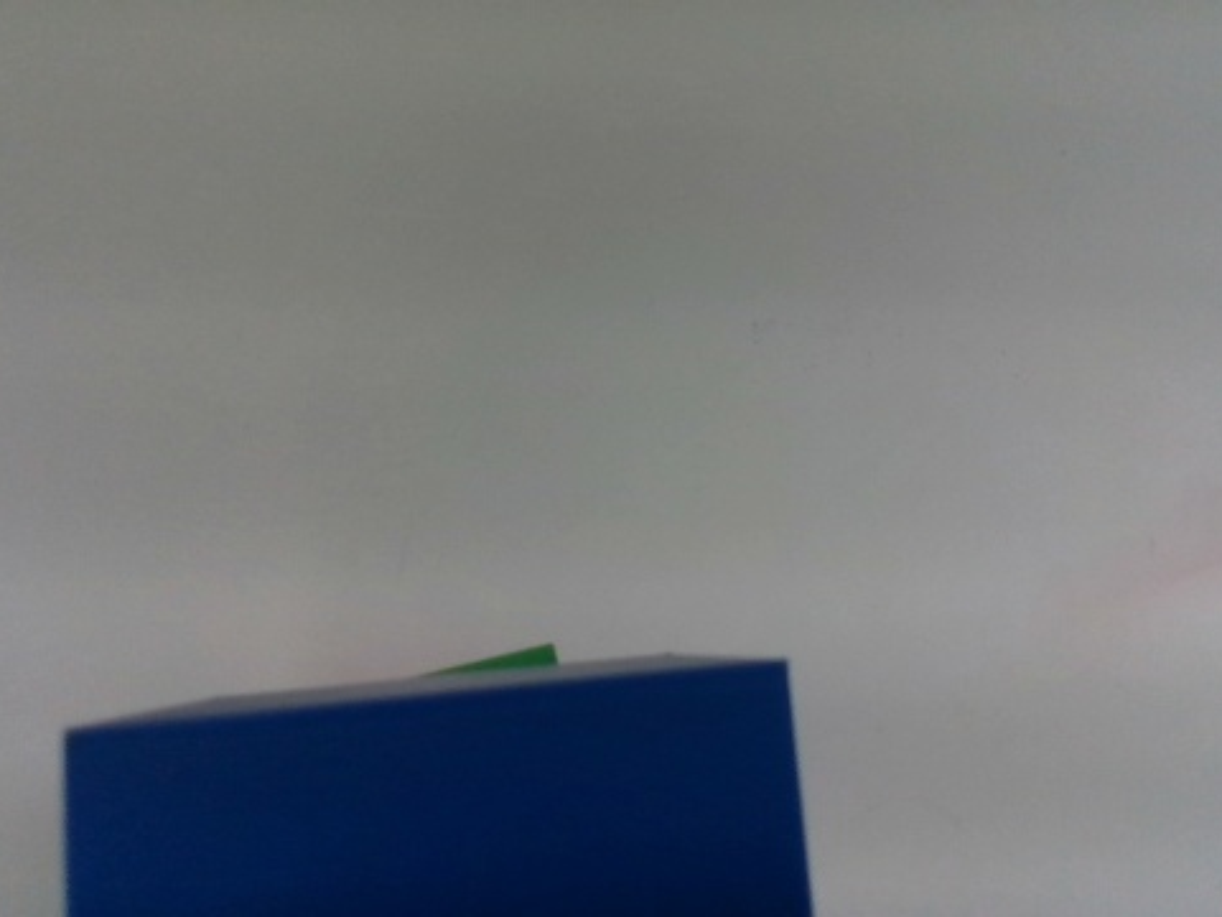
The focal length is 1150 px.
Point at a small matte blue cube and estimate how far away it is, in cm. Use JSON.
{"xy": [574, 790], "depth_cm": 12.9}
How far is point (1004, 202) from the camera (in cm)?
25.2
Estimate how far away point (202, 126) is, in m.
0.247
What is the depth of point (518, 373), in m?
0.247
